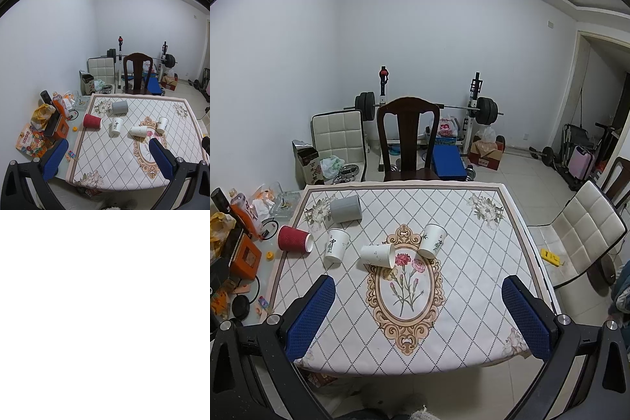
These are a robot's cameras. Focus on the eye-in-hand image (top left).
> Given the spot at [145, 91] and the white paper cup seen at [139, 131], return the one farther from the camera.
The spot at [145, 91], by depth.
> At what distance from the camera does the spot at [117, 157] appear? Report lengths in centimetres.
47.8 cm or so.
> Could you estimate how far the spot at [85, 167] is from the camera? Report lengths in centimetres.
The depth is 44.8 cm.
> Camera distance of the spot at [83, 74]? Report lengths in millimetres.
Maybe 1231 mm.
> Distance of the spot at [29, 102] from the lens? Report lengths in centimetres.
48.3 cm, roughly.
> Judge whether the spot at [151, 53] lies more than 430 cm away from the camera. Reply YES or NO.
NO
